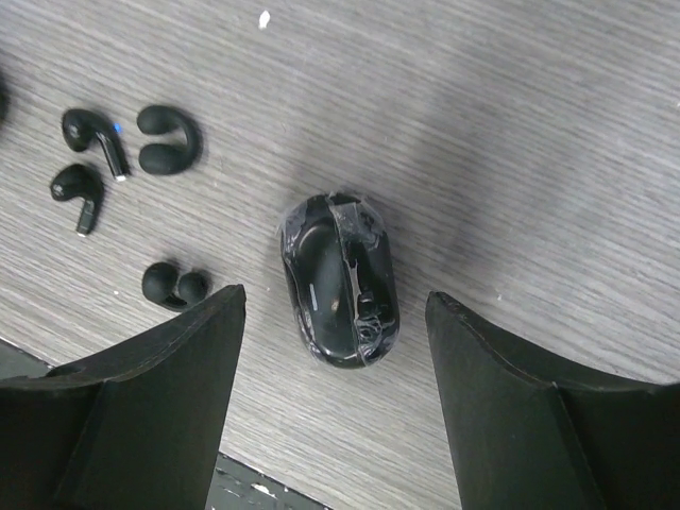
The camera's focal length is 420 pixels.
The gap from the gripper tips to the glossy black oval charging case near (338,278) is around 27 mm.
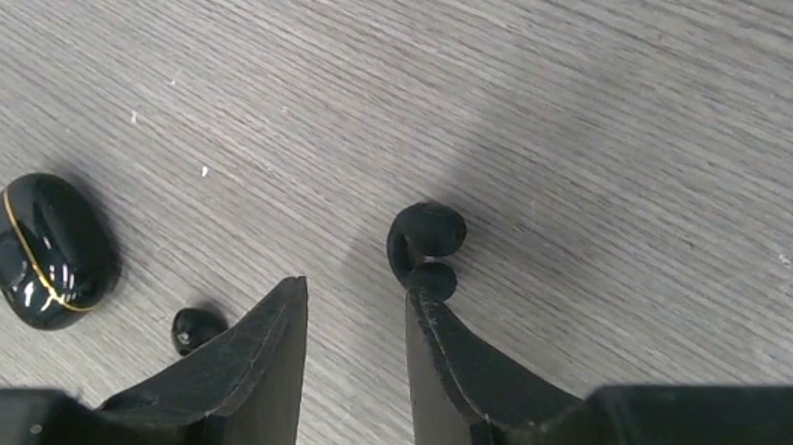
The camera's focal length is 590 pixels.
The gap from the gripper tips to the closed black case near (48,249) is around 114 mm.
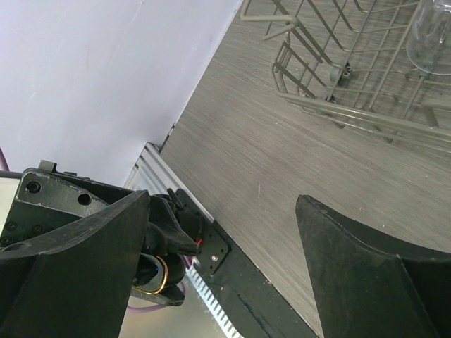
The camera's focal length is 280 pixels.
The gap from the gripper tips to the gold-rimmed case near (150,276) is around 56 mm.
